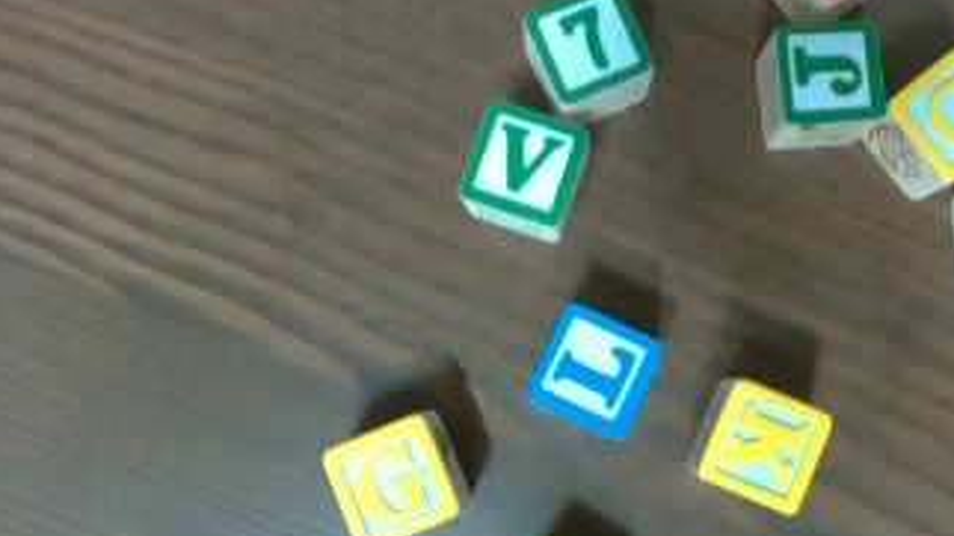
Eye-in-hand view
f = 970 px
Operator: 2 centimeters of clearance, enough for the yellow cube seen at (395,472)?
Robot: nope
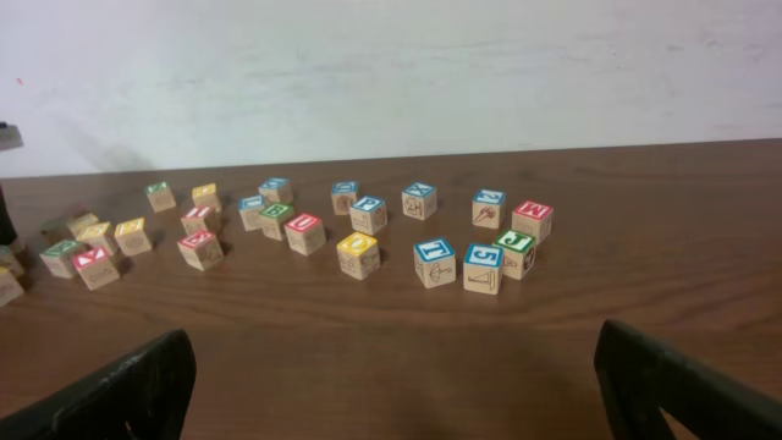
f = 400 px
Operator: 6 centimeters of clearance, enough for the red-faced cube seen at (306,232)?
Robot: yep
